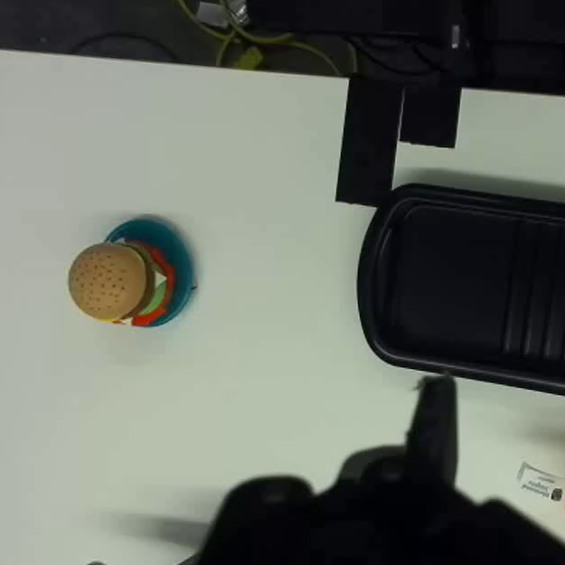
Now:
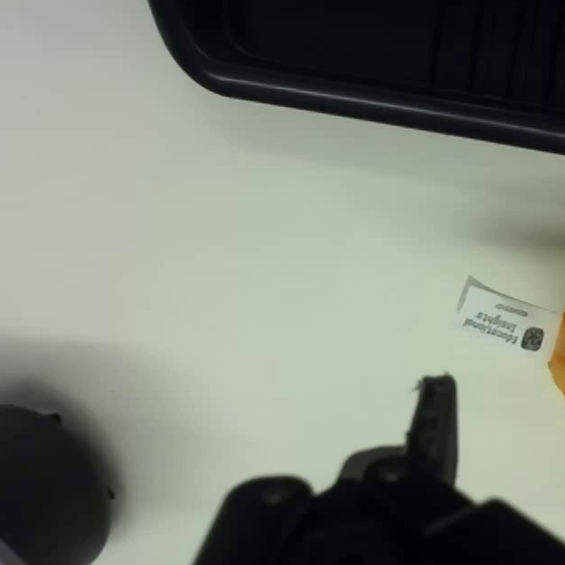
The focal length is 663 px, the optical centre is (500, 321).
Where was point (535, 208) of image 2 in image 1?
[556, 422]
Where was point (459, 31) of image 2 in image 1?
[515, 335]
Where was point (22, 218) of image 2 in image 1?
[266, 429]
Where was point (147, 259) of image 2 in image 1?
[337, 452]
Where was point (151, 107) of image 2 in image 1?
[348, 370]
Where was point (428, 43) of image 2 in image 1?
[499, 341]
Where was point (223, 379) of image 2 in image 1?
hidden
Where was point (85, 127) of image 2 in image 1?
[310, 380]
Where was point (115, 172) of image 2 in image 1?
[323, 404]
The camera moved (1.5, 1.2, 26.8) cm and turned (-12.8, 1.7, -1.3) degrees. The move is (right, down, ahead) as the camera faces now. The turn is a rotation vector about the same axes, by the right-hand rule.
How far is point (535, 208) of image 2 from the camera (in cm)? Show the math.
Same point in image 1: (556, 422)
Lens distortion: small
With the camera's turn undone = (556, 422) rotated by (12.8, -1.7, 1.3) degrees = (535, 274)
Disparity in y = 274 − 208 = 66 px
Pixels from centre = 274 − 321 = -47 px
Depth = (focal length × move down − pixels from centre × move ahead) / disparity = (663 × 1.2 − (-47) × 26.8) / 66 = (795.6 − (-1259.6)) / 66 = 2055.2 / 66 = 31.1 cm
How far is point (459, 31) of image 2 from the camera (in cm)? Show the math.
Same point in image 1: (515, 335)
Lens distortion: small
With the camera's turn undone = (515, 335) rotated by (12.8, -1.7, 1.3) degrees = (497, 185)
Disparity in y = 185 − 31 = 154 px
Pixels from centre = 185 − 321 = -136 px
Depth = (focal length × move down − pixels from centre × move ahead) / disparity = (663 × 1.2 − (-136) × 26.8) / 154 = (795.6 − (-3644.8)) / 154 = 4440.4 / 154 = 28.8 cm
